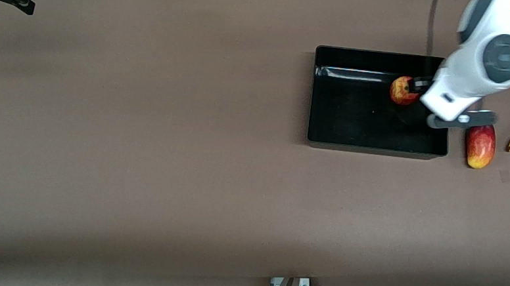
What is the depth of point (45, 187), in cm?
103.4
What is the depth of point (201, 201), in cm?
102.7
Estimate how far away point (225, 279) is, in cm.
96.7
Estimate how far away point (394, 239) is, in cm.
100.0
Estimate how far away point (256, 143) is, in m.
1.071
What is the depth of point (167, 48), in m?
1.155
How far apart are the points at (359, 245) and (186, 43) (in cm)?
68.2
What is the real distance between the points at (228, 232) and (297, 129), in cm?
29.6
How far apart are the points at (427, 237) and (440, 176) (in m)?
0.148
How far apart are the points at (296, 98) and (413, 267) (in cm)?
48.8
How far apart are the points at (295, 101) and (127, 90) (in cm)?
43.9
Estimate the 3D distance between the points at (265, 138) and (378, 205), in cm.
31.9
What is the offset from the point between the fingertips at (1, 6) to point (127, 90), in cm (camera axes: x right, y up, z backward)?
2.6, -13.2, -43.4
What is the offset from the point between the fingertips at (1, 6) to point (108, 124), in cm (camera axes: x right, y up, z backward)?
-0.8, -21.8, -40.4
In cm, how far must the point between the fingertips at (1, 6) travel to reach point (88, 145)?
47.2
